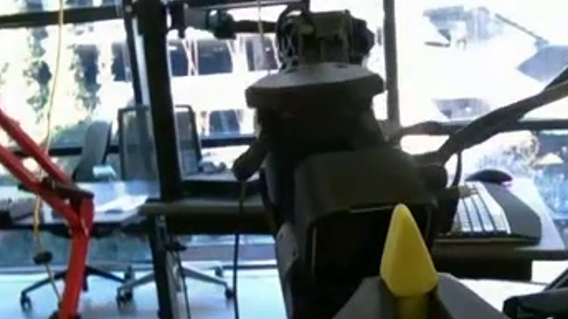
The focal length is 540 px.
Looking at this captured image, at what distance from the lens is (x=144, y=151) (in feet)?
10.097

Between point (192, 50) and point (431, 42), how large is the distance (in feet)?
4.768

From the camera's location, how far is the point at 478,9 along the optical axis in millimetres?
3182

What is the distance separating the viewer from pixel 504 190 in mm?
1145

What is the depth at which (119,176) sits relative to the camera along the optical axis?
120.34 inches

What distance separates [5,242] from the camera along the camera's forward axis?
142.28 inches

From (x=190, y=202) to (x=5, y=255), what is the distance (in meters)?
3.116

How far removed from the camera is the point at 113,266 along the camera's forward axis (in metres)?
3.373

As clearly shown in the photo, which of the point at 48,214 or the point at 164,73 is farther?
the point at 48,214

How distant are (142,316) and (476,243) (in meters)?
2.359

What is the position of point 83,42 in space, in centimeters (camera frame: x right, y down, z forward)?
(-116.6, -67.8, 333.8)

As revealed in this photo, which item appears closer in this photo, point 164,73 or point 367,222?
point 367,222

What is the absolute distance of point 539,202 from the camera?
3.514 ft

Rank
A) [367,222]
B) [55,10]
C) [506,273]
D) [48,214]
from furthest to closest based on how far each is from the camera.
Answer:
[55,10] → [48,214] → [506,273] → [367,222]

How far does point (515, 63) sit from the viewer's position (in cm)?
316.9

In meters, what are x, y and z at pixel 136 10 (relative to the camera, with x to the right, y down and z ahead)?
(-0.273, -0.275, 1.062)

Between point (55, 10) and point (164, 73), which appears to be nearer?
point (164, 73)

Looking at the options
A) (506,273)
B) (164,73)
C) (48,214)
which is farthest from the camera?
(48,214)

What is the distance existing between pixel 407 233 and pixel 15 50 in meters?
3.762

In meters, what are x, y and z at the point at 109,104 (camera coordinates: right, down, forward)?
(-1.029, -0.315, 3.351)

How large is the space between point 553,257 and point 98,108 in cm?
301.8

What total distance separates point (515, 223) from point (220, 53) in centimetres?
264.4

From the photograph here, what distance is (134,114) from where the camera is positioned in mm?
3109
